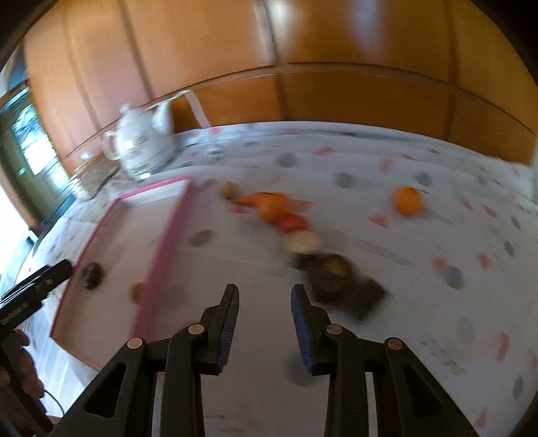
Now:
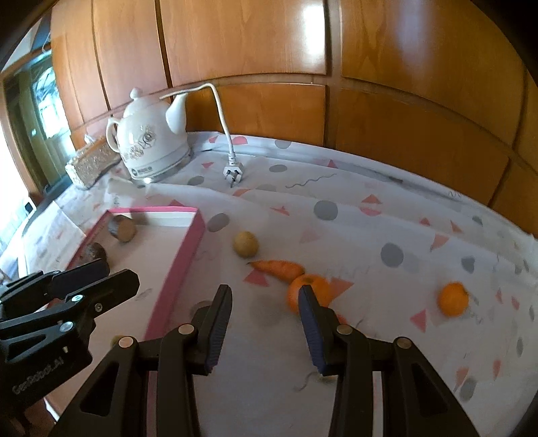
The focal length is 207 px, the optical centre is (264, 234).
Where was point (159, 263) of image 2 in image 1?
[165, 219]
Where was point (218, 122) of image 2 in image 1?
[196, 121]
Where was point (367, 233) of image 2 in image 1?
[322, 169]
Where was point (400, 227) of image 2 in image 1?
[349, 160]
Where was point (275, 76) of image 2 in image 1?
[236, 75]
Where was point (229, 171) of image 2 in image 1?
[211, 152]
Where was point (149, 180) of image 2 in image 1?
[146, 174]
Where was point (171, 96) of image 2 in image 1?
[156, 106]
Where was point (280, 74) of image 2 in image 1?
[239, 72]
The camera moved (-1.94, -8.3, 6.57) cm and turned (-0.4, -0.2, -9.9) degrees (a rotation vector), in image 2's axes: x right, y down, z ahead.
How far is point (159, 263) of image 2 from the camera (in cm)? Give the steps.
Same point in image 1: (165, 219)
Lens distortion: too large to triangulate
Estimated depth ≈ 21.9 cm
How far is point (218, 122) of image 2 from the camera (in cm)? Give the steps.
Same point in image 1: (196, 121)
Lens distortion: too large to triangulate
Estimated depth ≈ 40.6 cm
